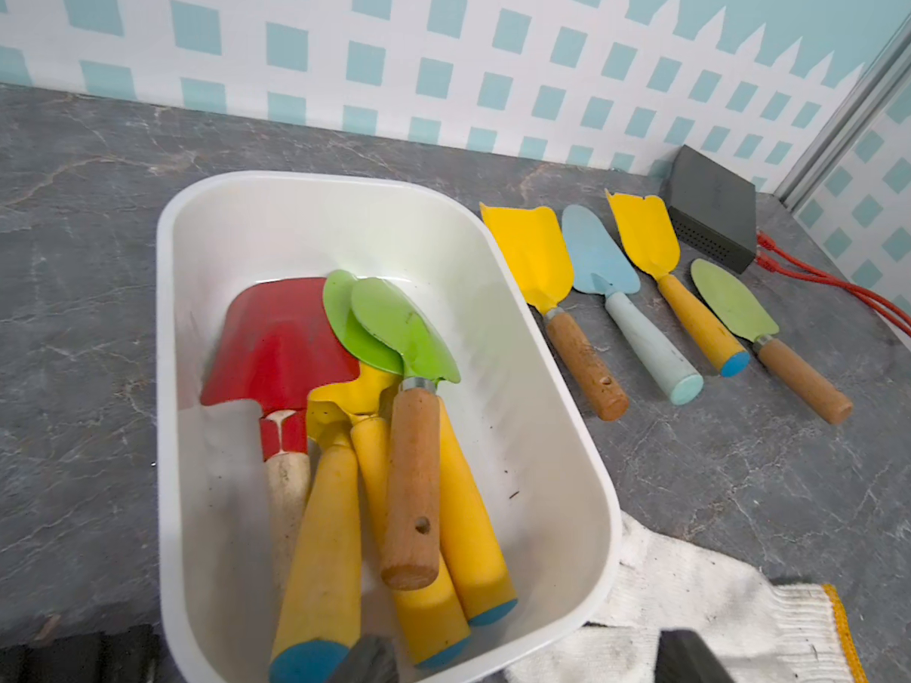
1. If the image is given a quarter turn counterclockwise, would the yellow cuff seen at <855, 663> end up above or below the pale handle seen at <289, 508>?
Above.
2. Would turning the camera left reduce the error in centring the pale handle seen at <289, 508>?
Yes.
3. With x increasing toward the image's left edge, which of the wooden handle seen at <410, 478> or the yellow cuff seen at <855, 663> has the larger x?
The wooden handle.
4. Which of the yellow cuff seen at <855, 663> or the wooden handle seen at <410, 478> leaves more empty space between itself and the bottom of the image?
The wooden handle.
